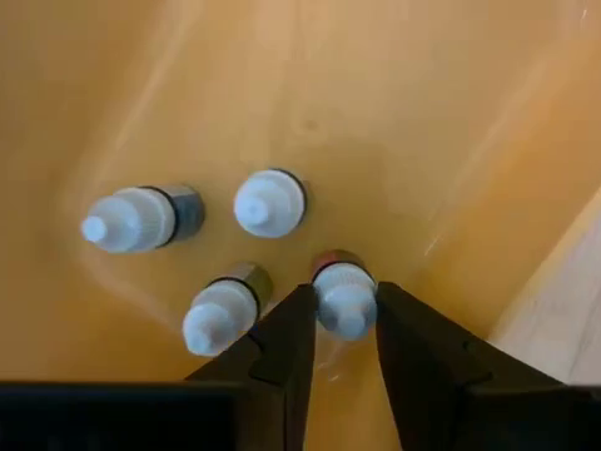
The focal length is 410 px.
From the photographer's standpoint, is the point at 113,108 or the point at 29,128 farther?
the point at 113,108

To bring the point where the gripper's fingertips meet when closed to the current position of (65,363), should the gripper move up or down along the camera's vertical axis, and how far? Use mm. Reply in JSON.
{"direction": "down", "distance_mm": 19}

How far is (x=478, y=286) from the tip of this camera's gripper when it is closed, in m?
0.037

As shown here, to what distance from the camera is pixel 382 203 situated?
0.138 metres

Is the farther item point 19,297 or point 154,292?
point 154,292

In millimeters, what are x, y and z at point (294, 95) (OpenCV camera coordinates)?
(-2, -44, 137)

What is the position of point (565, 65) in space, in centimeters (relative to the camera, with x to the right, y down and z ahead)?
(8.6, -5.2, 12.8)

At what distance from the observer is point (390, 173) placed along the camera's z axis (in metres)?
0.137

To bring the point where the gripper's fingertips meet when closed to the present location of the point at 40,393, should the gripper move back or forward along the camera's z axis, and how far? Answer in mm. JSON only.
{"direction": "back", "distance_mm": 74}

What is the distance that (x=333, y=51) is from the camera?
13.4 centimetres

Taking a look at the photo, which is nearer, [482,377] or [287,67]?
[482,377]

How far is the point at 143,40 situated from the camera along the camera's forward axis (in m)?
0.129

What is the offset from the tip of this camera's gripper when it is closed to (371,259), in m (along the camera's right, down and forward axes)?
(0.012, -0.008, 0.031)

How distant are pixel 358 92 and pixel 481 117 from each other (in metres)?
0.042

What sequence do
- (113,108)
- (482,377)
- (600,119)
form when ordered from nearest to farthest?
1. (482,377)
2. (600,119)
3. (113,108)

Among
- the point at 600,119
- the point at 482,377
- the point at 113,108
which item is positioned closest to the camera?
the point at 482,377

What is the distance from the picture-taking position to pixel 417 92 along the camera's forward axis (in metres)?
0.134

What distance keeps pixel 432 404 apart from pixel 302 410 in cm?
2.3

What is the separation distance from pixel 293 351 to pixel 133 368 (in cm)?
8.4

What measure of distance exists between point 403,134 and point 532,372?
0.092 meters

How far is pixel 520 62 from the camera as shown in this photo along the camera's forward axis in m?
0.130

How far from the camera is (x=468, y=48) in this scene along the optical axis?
0.429 feet

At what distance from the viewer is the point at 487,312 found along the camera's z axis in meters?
0.101

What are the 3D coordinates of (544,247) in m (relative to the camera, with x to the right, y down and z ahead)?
(0.059, 0.005, 0.096)

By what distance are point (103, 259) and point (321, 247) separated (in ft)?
0.252

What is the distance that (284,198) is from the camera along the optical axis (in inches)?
4.20

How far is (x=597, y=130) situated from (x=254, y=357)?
0.339 feet
